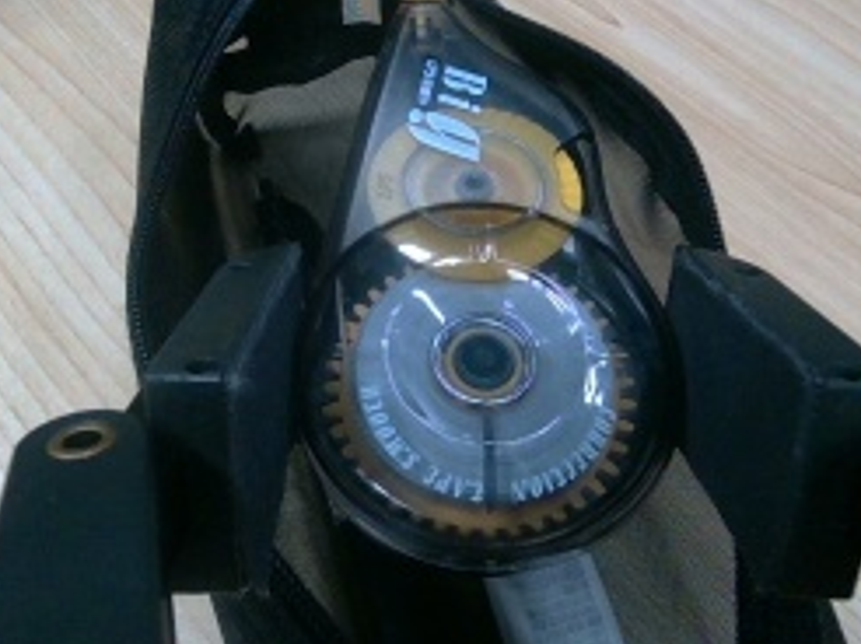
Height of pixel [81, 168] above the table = 0.000 m
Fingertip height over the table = 0.072 m
